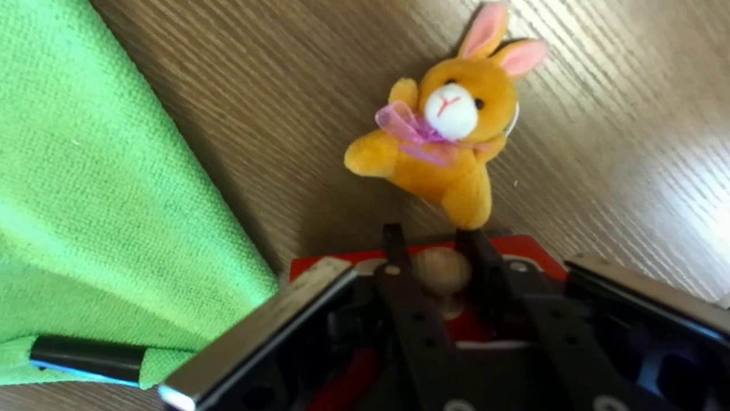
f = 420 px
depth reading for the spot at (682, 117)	19.2 centimeters
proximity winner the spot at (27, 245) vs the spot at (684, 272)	The spot at (27, 245)
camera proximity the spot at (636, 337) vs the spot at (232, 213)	The spot at (636, 337)
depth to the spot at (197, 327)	21.2 centimeters
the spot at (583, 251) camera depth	22.0 centimeters
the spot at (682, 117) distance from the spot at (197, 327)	25.3 centimeters
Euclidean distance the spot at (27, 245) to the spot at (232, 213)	8.8 centimeters
